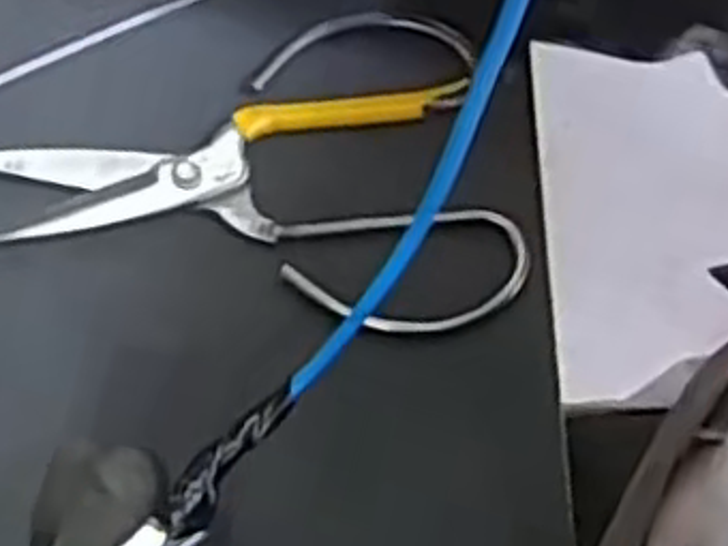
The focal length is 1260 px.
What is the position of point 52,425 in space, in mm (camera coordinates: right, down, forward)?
(-104, 51, 412)

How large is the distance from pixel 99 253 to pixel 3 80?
0.289 feet

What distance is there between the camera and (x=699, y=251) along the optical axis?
4.034 ft

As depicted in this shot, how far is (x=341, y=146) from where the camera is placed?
1.583ft

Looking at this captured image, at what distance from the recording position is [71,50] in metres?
0.491

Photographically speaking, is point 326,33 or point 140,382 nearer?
point 140,382

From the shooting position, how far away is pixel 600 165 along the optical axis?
1.228 meters

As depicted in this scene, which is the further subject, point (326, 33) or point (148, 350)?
point (326, 33)

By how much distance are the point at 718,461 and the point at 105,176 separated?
25.8 cm

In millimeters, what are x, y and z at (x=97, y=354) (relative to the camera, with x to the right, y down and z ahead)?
(-92, 28, 428)

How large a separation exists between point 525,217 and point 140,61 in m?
0.160

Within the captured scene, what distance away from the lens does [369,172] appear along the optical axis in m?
0.478

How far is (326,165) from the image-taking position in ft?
1.567

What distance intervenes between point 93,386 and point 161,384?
2.3cm

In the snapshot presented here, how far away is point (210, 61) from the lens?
49.8 cm

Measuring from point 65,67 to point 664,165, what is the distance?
842 mm

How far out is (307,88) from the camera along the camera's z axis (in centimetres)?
49.3

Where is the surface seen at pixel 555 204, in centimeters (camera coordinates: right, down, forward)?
(18.2, -6.3, 123.1)

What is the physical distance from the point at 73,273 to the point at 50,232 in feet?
0.062

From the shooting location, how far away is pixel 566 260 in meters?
1.229
